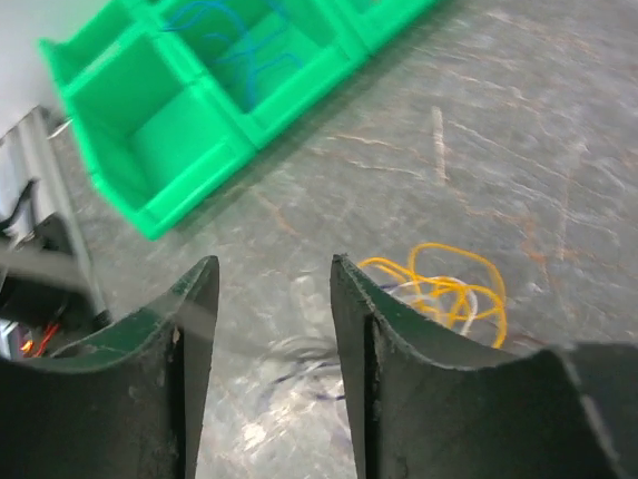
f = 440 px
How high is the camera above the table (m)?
0.300 m.
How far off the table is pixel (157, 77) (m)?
0.032 m.
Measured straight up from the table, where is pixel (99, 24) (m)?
0.033 m.
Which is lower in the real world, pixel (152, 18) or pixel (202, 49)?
Pixel (202, 49).
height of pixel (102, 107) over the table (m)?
0.047 m.
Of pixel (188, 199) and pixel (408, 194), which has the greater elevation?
Pixel (188, 199).
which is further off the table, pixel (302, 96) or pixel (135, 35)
Pixel (135, 35).
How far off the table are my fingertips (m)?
0.171 m.
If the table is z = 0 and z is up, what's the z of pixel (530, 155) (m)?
0.000 m.
